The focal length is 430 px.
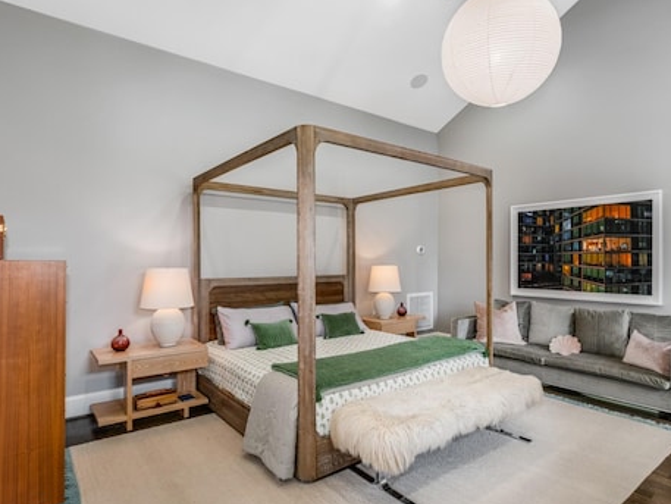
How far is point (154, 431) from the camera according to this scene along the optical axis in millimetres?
3412

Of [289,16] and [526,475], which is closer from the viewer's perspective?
[526,475]

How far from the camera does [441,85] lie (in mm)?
5526

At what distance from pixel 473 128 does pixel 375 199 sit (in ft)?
6.39

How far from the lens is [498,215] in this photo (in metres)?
5.46

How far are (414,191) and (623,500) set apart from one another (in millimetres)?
3031

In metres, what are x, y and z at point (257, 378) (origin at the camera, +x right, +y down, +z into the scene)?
(-0.53, 0.89, 3.06)

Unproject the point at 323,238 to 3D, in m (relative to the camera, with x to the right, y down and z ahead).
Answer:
(-0.12, -0.15, 5.23)

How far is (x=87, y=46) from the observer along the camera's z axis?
385cm

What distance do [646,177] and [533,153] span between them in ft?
4.24

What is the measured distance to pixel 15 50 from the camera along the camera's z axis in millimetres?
3591

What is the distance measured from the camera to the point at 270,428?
8.65 feet

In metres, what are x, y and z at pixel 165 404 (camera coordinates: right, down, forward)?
(-1.38, 1.26, 3.65)

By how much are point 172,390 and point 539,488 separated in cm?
299

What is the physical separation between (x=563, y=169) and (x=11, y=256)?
17.5ft

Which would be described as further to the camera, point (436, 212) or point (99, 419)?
point (436, 212)

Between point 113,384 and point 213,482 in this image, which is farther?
point 113,384

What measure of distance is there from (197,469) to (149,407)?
41.1 inches

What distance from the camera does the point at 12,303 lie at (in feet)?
6.93

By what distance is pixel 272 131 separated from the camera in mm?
4792

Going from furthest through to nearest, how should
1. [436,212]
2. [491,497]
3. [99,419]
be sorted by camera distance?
[436,212] → [99,419] → [491,497]

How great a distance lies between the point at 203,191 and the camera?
434 centimetres

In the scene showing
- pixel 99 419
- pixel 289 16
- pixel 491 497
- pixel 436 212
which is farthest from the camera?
pixel 436 212
